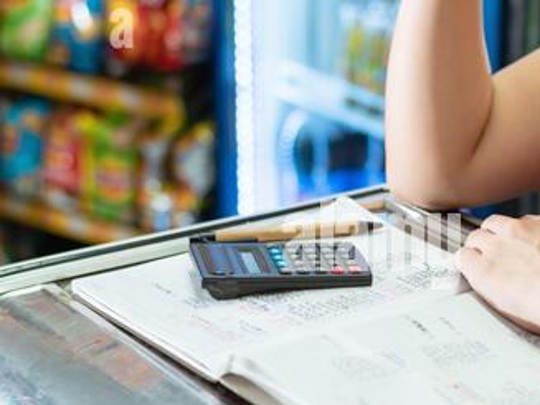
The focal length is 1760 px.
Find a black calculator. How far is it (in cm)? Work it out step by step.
Location: (278, 266)
Edges: (197, 266), (369, 266)
Span in pixels = 369 − 197 = 172 px
Actual span ≈ 12.6 cm
Depth = focal length × actual span / span in pixels = 1760 × 12.6 / 172 = 128.9 cm
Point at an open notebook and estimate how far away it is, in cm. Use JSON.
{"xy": [375, 364], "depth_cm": 114.3}
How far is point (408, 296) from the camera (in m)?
1.266
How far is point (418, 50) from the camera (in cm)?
153.7
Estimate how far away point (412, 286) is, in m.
1.289
